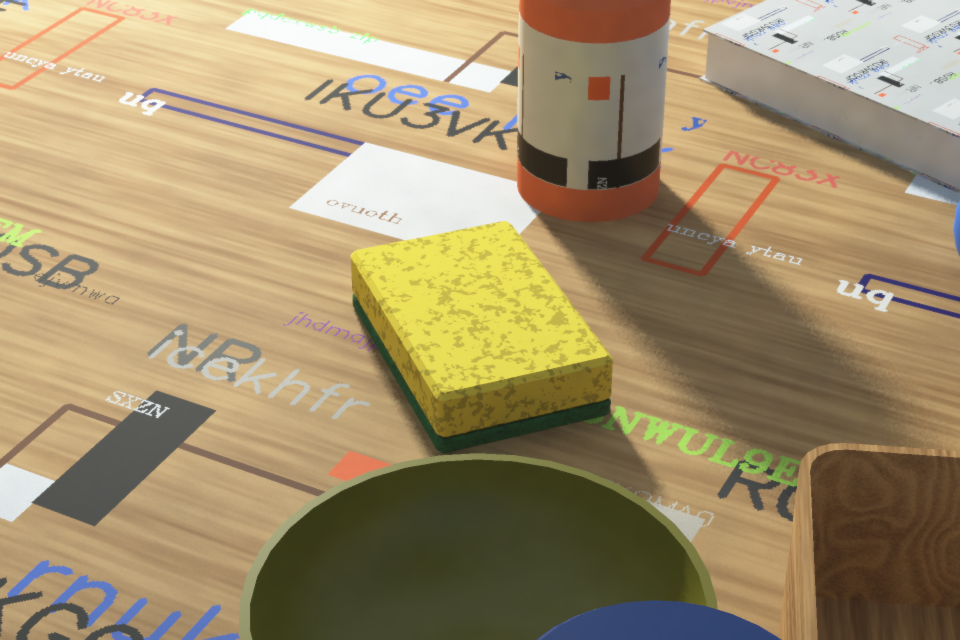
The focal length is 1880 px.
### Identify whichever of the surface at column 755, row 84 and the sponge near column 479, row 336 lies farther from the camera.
the surface at column 755, row 84

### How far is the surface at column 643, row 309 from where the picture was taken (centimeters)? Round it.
roughly 71cm

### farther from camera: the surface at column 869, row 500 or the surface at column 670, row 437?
the surface at column 670, row 437

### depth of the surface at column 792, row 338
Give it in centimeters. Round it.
roughly 69cm

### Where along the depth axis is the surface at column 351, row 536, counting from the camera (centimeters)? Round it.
roughly 57cm

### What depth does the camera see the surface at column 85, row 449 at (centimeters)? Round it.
roughly 64cm

